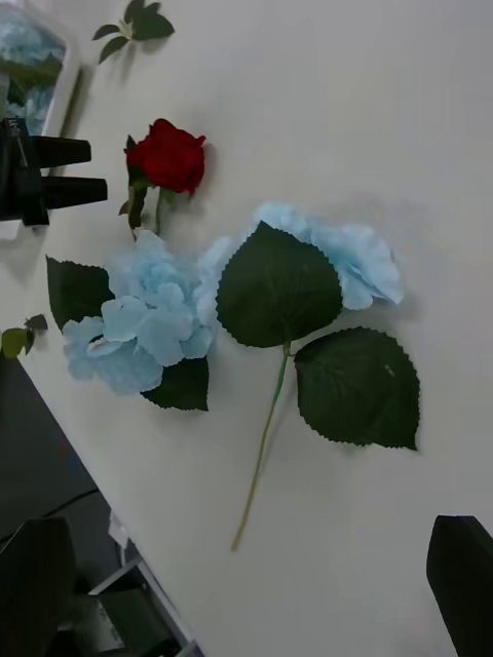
The true width of the red rose bloom is 7.7 centimeters.
The true width of the serrated green leaf at (358, 386) is 8.5 centimeters.
The distance of the leaf sprig at (138, 22) from the red rose bloom at (166, 156) is about 28.9 centimeters.
Checking the leaf sprig at (138, 22) against the serrated green leaf at (358, 386), the farther from the camera turns out to be the leaf sprig.
The stem at (235, 546) lies at roughly 38.0 centimeters from the camera.
